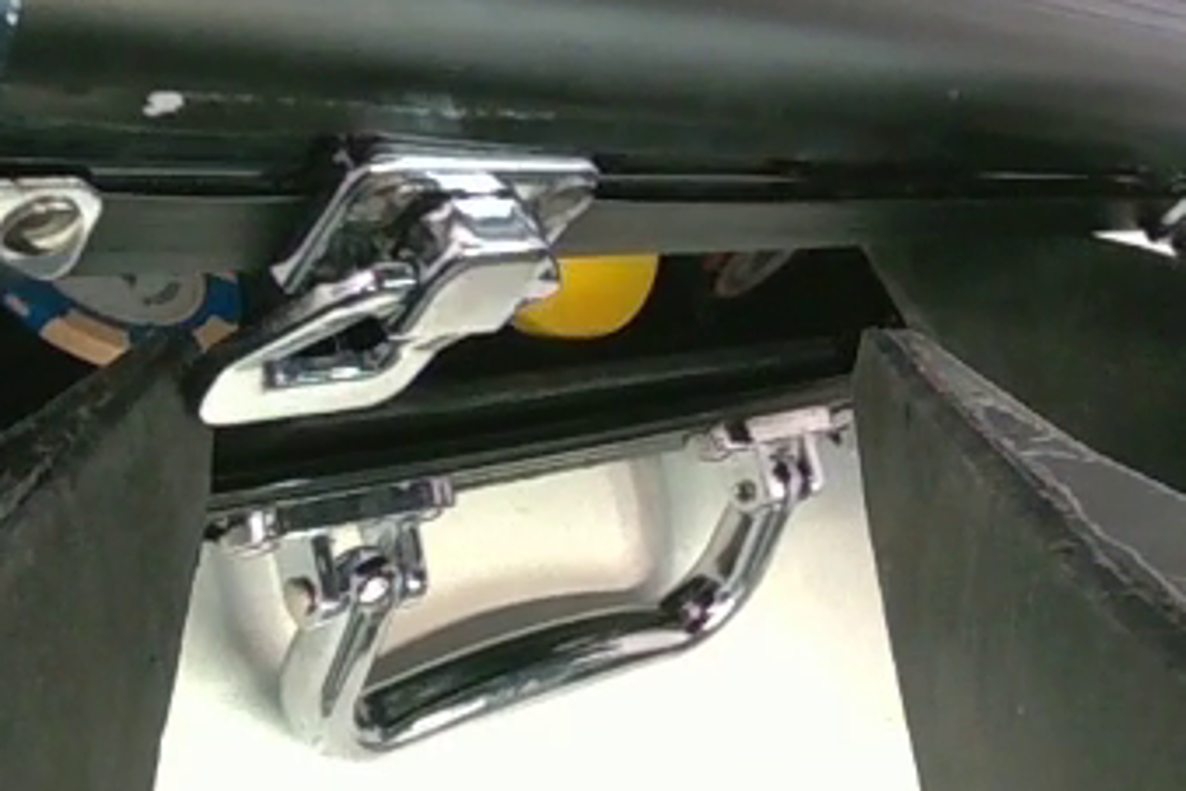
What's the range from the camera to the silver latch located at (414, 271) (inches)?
5.0
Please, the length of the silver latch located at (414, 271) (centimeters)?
3.9
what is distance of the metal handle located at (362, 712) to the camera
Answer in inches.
8.6
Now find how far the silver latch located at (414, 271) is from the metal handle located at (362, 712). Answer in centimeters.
11.5
